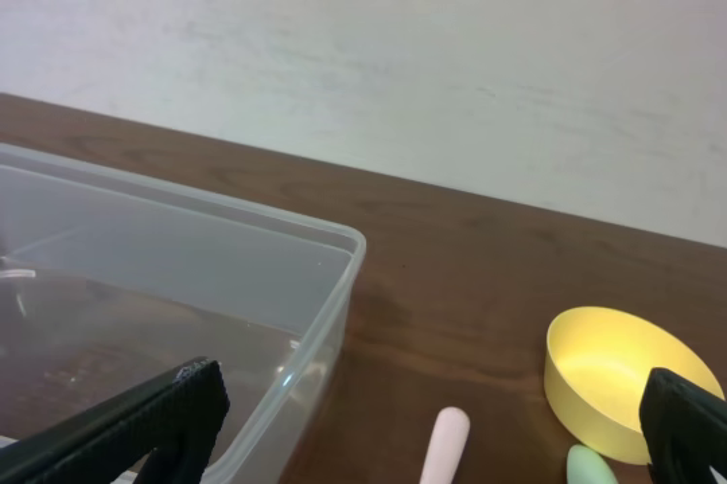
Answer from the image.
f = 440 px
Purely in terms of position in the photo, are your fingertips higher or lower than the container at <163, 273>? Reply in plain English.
The fingertips are lower in the photo.
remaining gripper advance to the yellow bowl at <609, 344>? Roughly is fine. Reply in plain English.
Projected onto the approach axis, the distance from the fingertips to the yellow bowl comes to 221 millimeters.
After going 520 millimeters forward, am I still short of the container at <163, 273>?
no
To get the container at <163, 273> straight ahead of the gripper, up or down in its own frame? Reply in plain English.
In gripper coordinates, pointing straight at the container at <163, 273> requires the gripper to move down.
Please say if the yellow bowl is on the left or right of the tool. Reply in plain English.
For alignment with the yellow bowl, the direction of travel is right.
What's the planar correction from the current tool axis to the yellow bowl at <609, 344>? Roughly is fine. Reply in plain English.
The in-plane displacement from the gripper axis to the yellow bowl at <609, 344> amounts to 149 millimeters to the right and 157 millimeters down.
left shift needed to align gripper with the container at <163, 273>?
yes
